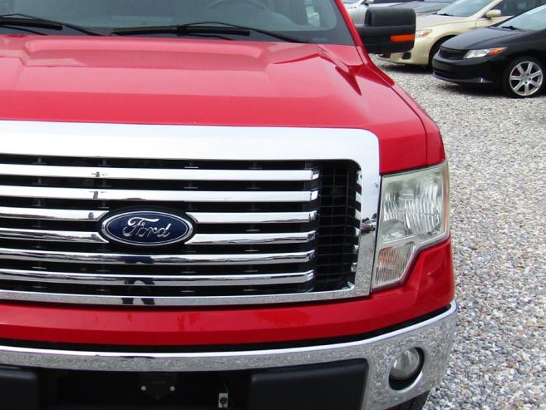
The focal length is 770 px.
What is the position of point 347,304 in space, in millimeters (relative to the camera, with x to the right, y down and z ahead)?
(206, 281, 2249)

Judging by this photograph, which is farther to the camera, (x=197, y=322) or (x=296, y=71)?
(x=296, y=71)

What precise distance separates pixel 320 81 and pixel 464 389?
5.31ft

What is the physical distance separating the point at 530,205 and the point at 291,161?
473 cm

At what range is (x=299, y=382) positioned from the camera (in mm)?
2164

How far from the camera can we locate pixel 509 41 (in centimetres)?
1183

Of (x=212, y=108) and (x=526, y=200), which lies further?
(x=526, y=200)

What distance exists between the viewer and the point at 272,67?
2.60 meters

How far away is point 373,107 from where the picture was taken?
94.9 inches

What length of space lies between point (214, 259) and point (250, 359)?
29cm

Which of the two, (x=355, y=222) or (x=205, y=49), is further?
(x=205, y=49)

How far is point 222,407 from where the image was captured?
7.27 ft

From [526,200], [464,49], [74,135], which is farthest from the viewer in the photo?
[464,49]

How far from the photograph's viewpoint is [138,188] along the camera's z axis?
2.02m

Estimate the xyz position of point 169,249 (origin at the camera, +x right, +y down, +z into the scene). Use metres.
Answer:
(-0.28, 0.12, 2.06)

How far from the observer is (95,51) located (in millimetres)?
2595

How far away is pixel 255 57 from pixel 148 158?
0.87 meters

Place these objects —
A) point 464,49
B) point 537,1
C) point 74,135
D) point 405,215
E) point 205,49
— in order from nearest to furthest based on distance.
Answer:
1. point 74,135
2. point 405,215
3. point 205,49
4. point 464,49
5. point 537,1

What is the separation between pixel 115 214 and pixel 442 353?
3.67 feet

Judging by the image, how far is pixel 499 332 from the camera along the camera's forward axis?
4.04 meters

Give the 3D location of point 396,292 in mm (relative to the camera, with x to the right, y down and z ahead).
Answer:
(353, 252, 2328)

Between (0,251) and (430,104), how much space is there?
32.4ft

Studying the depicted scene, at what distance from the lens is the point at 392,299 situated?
7.59ft
